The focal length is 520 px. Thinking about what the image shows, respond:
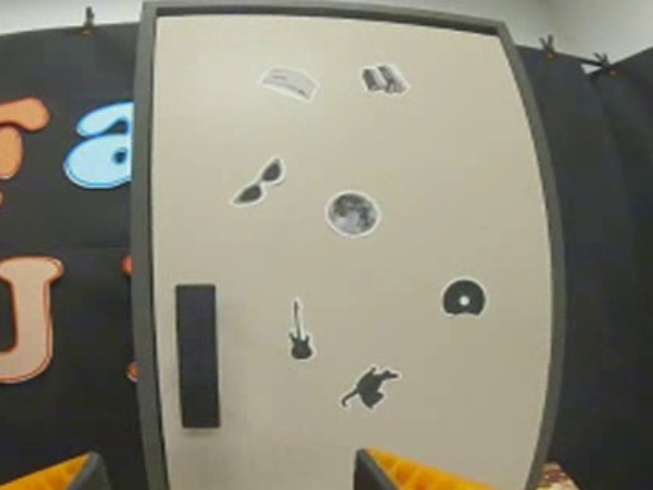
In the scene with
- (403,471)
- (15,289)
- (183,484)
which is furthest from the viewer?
(15,289)

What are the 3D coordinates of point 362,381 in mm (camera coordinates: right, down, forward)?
(40, 156, 501)

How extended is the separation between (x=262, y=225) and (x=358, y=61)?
0.239 m

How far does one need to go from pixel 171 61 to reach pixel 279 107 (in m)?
0.132

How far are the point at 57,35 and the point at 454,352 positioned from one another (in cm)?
117.7

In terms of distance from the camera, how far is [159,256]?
18.52 inches

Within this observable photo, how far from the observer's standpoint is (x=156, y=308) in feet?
1.522

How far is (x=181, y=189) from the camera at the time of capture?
1.582 ft

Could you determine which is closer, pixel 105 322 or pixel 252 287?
pixel 252 287

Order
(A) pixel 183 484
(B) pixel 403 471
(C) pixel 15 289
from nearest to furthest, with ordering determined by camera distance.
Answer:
(B) pixel 403 471
(A) pixel 183 484
(C) pixel 15 289

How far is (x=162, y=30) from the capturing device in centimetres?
50.3

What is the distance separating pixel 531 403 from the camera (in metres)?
0.528

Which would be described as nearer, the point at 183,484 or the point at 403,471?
the point at 403,471

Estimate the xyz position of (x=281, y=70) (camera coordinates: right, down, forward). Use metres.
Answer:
(-0.042, -0.214, 0.518)

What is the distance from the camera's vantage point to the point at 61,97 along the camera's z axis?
0.977m

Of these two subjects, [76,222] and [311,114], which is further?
[76,222]

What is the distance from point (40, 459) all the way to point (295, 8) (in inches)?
41.44

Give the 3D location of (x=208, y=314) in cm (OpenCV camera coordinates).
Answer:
(-11.2, 7.6, 46.9)

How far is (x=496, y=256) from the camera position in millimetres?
534

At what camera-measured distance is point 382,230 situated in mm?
516

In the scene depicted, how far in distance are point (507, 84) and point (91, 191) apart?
81.2cm

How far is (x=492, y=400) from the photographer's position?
0.521 m

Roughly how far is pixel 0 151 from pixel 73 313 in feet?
1.430
